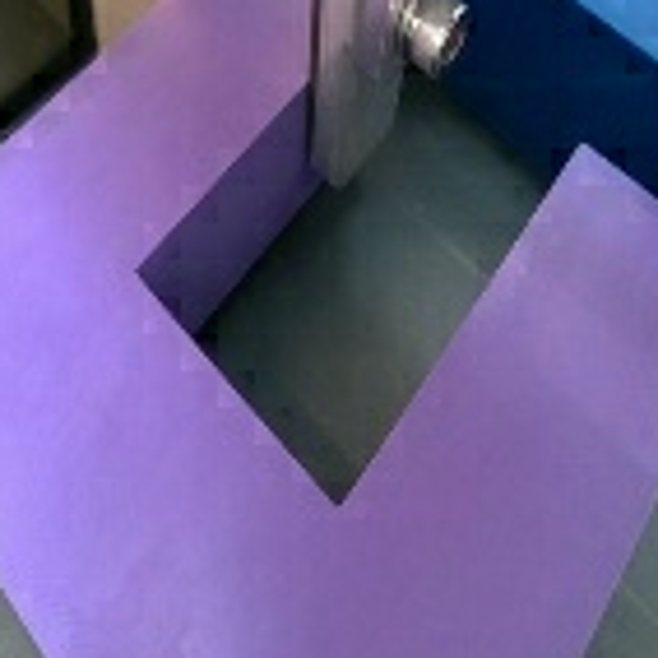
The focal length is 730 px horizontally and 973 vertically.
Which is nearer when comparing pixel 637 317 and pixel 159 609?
pixel 159 609

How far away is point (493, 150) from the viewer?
0.554ft

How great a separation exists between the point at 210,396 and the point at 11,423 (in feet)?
0.096

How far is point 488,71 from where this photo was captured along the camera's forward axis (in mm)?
162

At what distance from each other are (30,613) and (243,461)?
3.2 centimetres

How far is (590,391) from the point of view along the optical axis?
0.376ft

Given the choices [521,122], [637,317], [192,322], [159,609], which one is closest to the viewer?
[159,609]

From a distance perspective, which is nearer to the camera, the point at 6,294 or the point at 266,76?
the point at 6,294

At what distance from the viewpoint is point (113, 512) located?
0.100m

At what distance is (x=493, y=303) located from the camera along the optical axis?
0.119m

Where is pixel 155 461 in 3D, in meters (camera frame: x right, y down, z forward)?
(-0.025, 0.014, 0.103)

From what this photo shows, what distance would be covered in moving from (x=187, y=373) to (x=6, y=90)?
0.079 m

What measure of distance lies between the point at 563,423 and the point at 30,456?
78 mm

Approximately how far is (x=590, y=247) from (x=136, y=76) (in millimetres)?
83

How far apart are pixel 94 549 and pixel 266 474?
0.025 meters

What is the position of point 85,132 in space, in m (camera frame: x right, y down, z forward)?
(-0.044, -0.026, 0.124)

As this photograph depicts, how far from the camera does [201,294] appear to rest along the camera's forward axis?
13.9cm

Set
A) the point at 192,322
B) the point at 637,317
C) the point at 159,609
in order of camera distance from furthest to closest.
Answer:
the point at 192,322 > the point at 637,317 > the point at 159,609

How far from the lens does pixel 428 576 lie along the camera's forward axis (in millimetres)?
102

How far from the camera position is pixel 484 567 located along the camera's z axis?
104 mm

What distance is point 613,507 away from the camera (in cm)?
10.9

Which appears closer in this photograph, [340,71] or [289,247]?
[340,71]

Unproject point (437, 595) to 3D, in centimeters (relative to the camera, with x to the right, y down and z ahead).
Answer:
(1.4, 2.6, 10.1)
